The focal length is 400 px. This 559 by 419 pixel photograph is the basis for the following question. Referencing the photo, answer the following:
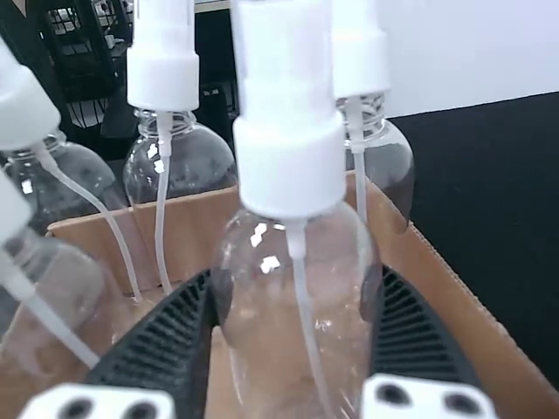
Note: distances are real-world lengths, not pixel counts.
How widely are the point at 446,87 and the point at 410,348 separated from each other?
28.10 inches

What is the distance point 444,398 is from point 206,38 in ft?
5.11

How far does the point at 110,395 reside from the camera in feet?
0.25

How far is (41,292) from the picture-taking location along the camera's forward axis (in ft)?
0.31

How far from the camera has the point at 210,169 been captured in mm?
157

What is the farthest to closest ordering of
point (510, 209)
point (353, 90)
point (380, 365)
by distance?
point (510, 209) > point (353, 90) > point (380, 365)

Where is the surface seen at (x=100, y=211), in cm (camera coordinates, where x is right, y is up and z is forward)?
(-7.0, -0.2, 16.1)

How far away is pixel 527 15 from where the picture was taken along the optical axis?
51.6 centimetres

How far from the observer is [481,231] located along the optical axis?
21.6 centimetres

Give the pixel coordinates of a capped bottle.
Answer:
(293, 298)

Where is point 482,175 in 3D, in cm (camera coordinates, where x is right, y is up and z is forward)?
(13.2, 1.9, 25.4)

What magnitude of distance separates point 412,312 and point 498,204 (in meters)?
0.17

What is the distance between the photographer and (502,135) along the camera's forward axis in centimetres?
28.9

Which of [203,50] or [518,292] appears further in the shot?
[203,50]

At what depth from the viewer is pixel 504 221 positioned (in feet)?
0.72

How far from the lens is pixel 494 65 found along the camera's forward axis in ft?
1.94

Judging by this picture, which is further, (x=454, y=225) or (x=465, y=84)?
(x=465, y=84)

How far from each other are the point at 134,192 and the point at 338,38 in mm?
92
